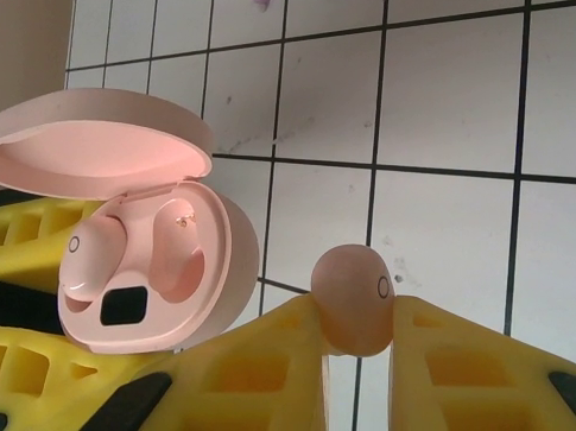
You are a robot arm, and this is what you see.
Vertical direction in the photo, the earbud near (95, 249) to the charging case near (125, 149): up.
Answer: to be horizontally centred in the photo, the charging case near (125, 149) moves right.
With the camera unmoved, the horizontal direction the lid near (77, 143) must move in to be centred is right.
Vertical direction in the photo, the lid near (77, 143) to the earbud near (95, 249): down.
